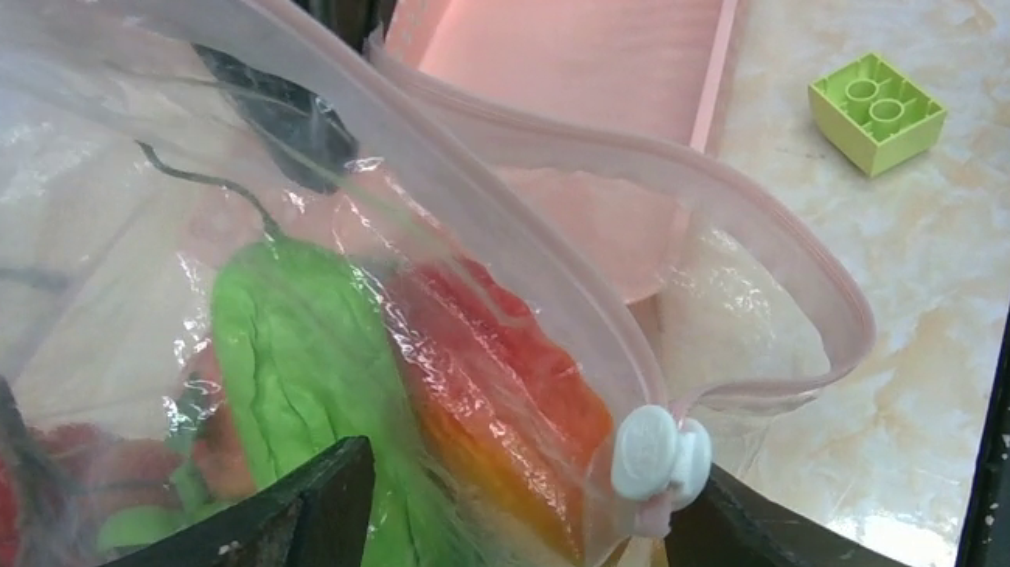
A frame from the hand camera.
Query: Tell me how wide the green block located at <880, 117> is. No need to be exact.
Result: The green block located at <880, 117>: about 52 mm.
